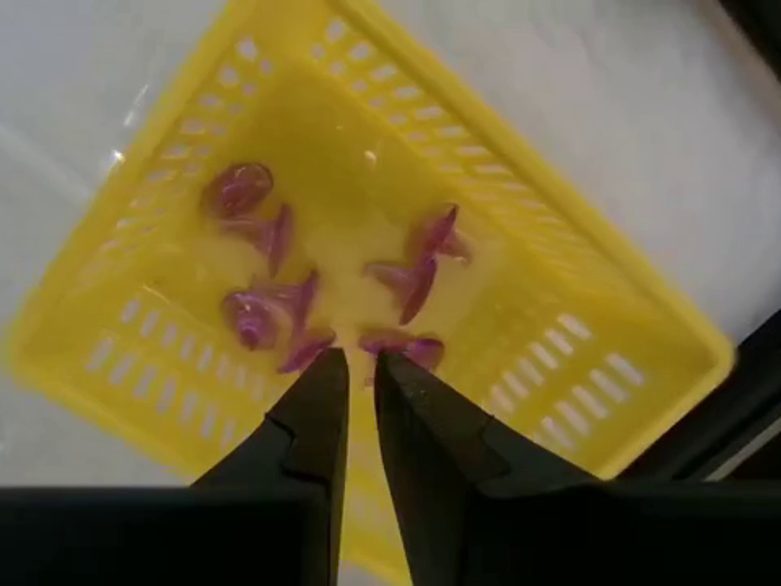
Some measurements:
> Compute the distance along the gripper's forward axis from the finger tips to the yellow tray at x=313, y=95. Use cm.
7.2 cm
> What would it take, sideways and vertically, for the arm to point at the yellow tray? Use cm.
Left by 1.3 cm; up by 5.5 cm
